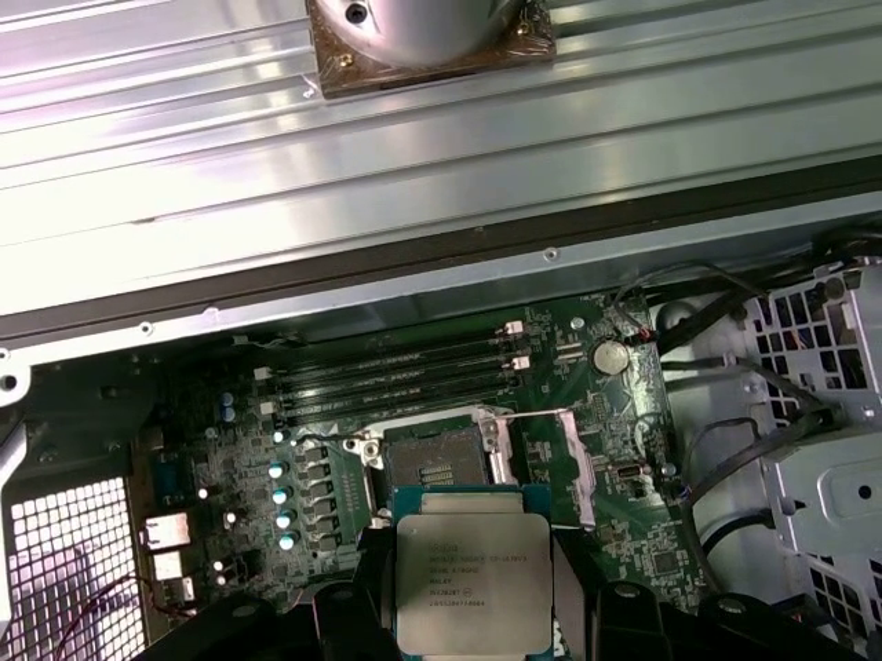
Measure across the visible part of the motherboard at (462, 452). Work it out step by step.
Actual size ≈ 30.2 cm
Endpoints: (161, 452), (673, 452)
Size in pixels = 673 - 161 = 512 px
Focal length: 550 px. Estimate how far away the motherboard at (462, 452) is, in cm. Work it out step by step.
Distance from the camera = focal length * actual size / size in pixels = 550 * 30.2 / 512 = 32.4 cm
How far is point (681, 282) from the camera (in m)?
0.34
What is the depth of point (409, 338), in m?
0.33
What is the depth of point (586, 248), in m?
0.18
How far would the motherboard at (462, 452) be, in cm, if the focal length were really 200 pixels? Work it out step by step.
Distance from the camera = focal length * actual size / size in pixels = 200 * 30.2 / 512 = 11.8 cm
